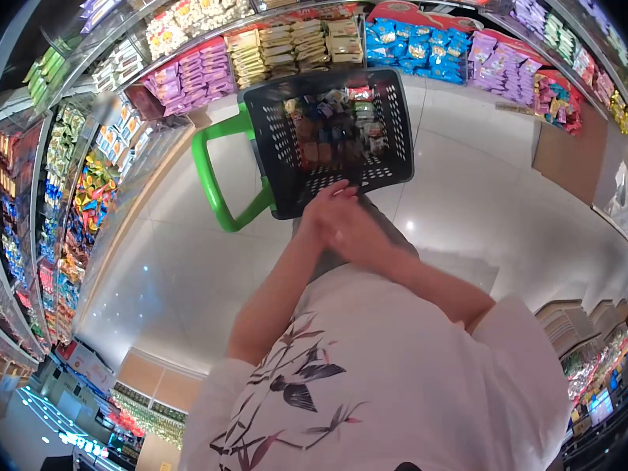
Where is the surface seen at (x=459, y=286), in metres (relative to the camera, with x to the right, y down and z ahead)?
(0.243, 0.085, 0.342)

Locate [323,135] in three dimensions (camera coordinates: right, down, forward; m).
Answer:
(0.038, -0.396, 0.899)

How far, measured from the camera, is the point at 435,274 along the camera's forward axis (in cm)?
35.3

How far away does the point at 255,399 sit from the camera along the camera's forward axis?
0.173 meters

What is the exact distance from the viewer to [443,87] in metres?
0.900

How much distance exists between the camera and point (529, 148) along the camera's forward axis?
3.102ft

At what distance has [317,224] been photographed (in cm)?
39.2

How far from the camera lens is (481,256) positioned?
1.515 metres

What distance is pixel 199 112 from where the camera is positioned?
38.76 inches

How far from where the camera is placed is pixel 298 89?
729mm

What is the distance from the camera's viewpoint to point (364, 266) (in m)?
0.388
